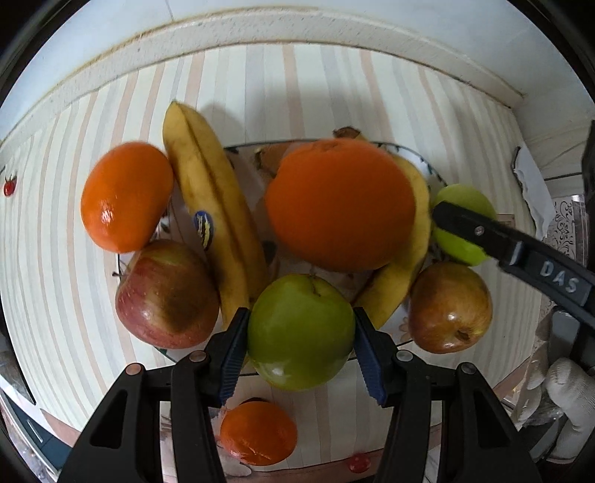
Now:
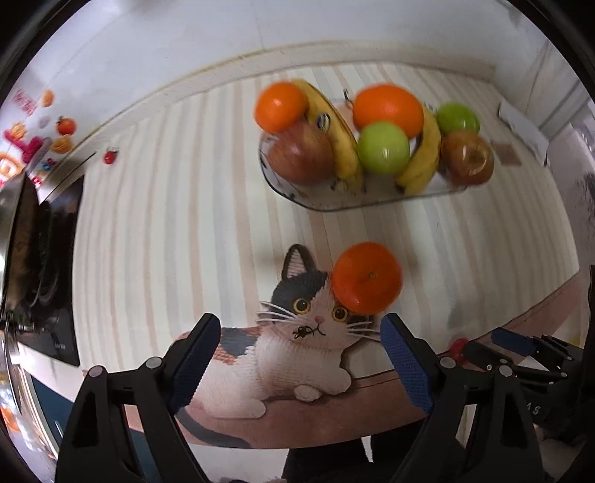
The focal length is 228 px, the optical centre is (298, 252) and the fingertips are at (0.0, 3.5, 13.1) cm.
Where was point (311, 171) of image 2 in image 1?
[173, 344]
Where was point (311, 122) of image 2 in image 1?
[186, 212]
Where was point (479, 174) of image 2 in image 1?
[454, 349]
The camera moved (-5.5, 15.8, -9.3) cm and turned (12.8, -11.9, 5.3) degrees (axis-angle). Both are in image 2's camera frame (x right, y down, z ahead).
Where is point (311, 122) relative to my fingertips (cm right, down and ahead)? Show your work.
Match in image 1: (186, 212)
Lens distortion: too large to triangulate
Depth by eye ≈ 22.7 cm
Right of the camera ≈ 1.5 cm
Down from the camera ≈ -14.6 cm
Offset = (right, down, depth) − fingertips = (1.5, -14.6, 22.7) − (0.0, 3.5, 13.1) = (1.5, -18.1, 9.6) cm
Between the fingers? no
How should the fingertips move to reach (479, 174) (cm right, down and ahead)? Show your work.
Match in image 1: (454, 349)
Lens distortion: too large to triangulate
Depth by eye ≈ 17.1 cm
Right of the camera ≈ 18.7 cm
Down from the camera ≈ -8.0 cm
Offset = (right, down, depth) − fingertips = (18.7, -8.0, 17.1) − (0.0, 3.5, 13.1) = (18.7, -11.5, 4.0) cm
Between the fingers? no
